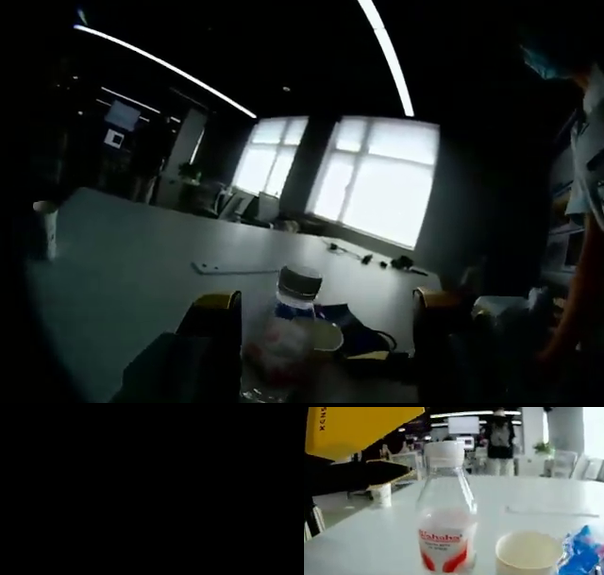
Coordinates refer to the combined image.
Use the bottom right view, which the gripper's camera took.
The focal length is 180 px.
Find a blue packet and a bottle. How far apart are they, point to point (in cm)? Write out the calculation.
Blue packet: pixel (578, 553), depth ≈ 20.5 cm
Bottle: pixel (448, 534), depth ≈ 14.1 cm
Offset in the image plane ≈ 21.3 cm
Depth offset = 20.5 − 14.1 = 6.4 cm
Total distance = √(offset in the image plane² + depth offset²) = √(21.3² + 6.4²) = 22.2 cm
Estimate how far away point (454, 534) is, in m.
0.14
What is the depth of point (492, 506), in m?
0.50
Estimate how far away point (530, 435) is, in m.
4.47
